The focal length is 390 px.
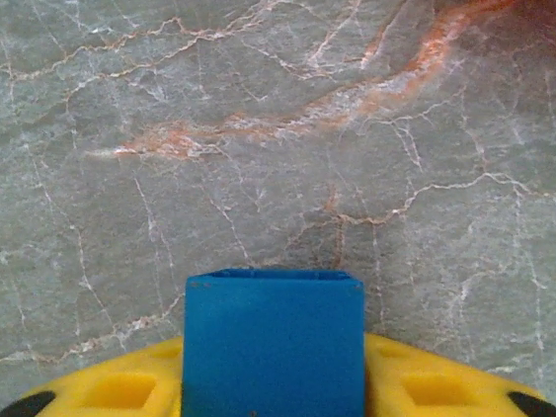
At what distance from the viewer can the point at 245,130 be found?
4.14 inches

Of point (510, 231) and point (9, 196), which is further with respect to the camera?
point (9, 196)

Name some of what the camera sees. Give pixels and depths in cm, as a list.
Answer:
- blue brick [273,369]: 6.9 cm

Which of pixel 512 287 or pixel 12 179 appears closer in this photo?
pixel 512 287

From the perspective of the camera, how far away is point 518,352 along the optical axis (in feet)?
0.296

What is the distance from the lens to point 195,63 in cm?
10.9

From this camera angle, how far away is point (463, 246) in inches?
3.71

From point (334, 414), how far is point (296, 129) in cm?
6.8

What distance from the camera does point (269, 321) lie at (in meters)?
0.069

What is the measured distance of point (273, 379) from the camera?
69 mm

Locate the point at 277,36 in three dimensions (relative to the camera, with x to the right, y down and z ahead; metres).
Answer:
(0.000, -0.048, 0.107)

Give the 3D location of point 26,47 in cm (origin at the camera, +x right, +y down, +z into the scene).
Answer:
(-7.8, -5.0, 11.8)

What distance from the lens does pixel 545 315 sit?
9.0 centimetres

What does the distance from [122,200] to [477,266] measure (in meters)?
0.095

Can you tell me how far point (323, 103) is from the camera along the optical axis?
10.3 cm

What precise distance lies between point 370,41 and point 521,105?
0.137 ft

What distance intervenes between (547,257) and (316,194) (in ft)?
0.188
